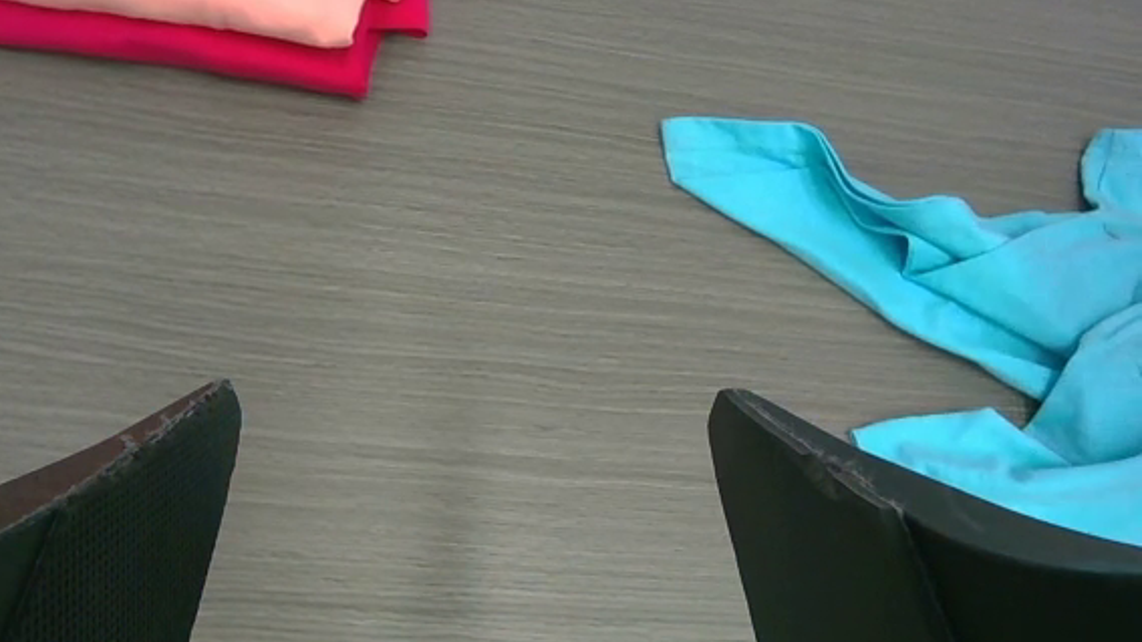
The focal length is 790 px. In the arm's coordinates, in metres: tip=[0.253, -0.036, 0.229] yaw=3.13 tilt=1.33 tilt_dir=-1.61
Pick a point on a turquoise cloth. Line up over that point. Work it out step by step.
Turquoise cloth: at (1028, 292)
Spot straight below the gripper: (415, 561)
Offset right in the picture ≈ 0.326 m
Offset up in the picture ≈ 0.144 m
Picture right, in the arm's axes = (cos(yaw), sin(yaw)) = (cos(3.13), sin(3.13)) = (-1.000, 0.012)
Picture up, in the arm's axes = (-sin(yaw), cos(yaw)) = (-0.012, -1.000)
Move = offset right · picture right + offset up · picture up = 0.326 · (-1.000, 0.012) + 0.144 · (-0.012, -1.000) = (-0.328, -0.140) m
Target = tip + move = (0.253, -0.036) + (-0.328, -0.140) = (-0.075, -0.176) m
Distance to move = √((-0.328)² + (-0.140)²) = 0.357 m
Already lined up (within 0.02 m)? 0.357 ≥ 0.02, so no
